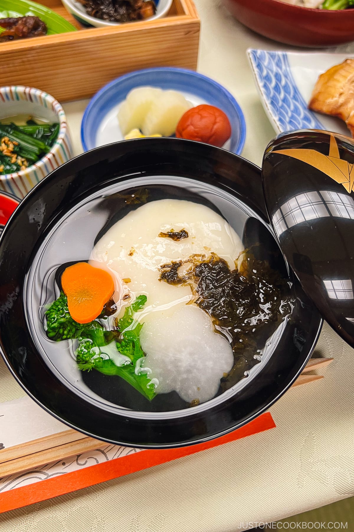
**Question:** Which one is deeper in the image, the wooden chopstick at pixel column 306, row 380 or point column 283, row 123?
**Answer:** Point column 283, row 123.

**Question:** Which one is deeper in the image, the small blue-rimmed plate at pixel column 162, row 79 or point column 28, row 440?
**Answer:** The small blue-rimmed plate at pixel column 162, row 79.

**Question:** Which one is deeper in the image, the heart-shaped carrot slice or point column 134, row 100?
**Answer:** Point column 134, row 100.

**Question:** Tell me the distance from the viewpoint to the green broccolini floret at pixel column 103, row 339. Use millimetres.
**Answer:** 163 millimeters.

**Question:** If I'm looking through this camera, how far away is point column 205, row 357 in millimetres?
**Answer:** 165 millimeters.

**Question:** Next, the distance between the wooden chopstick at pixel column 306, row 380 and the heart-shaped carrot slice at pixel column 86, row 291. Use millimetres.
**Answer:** 104 millimeters.

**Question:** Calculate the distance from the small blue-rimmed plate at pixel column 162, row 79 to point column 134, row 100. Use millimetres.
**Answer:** 31 millimeters.

